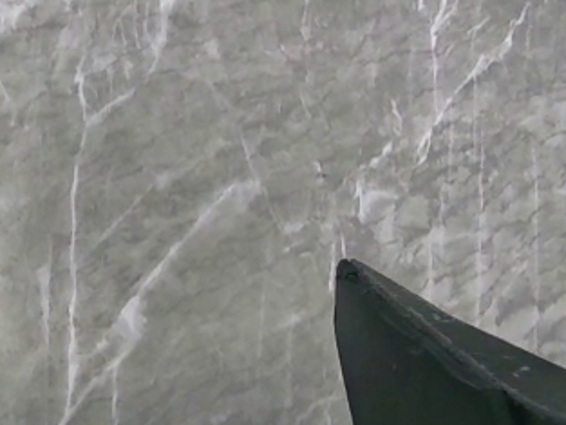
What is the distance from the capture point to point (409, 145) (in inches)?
15.40

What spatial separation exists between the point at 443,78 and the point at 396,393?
31.9 cm

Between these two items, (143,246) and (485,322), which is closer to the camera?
(143,246)

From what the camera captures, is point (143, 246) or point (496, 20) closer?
point (143, 246)

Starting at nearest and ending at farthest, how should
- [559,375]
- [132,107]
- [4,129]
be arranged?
[559,375]
[4,129]
[132,107]

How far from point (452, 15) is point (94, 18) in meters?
0.204

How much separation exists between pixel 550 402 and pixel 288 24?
1.053 ft

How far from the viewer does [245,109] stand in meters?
0.360

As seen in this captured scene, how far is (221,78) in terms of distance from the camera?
0.359 meters

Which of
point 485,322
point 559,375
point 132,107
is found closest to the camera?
point 559,375

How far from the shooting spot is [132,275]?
12.76 inches

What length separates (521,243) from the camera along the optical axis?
40.5cm

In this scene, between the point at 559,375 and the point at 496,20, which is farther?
the point at 496,20

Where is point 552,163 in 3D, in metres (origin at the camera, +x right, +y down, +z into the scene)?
(0.148, -0.028, 0.423)

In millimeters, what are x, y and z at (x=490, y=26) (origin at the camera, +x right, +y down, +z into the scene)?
(118, -107, 426)

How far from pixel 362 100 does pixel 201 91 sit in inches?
3.48

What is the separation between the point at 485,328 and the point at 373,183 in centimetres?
9.4

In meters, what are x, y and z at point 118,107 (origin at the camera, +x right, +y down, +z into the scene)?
(-0.080, -0.051, 0.336)

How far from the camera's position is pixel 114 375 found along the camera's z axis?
1.027ft

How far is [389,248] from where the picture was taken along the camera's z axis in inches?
14.77

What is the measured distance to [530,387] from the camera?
8.8 cm

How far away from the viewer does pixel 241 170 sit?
35.3cm

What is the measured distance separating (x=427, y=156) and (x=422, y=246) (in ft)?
0.162
